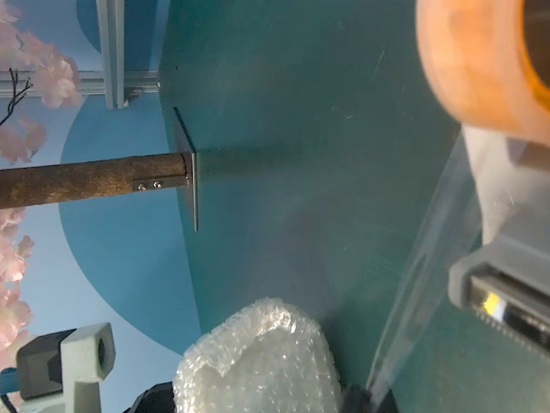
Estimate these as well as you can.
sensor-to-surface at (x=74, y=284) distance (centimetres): 87.3
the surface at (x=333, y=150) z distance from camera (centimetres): 21.5
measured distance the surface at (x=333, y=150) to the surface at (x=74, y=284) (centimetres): 79.6
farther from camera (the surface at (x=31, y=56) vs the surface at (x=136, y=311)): surface at (x=136, y=311)
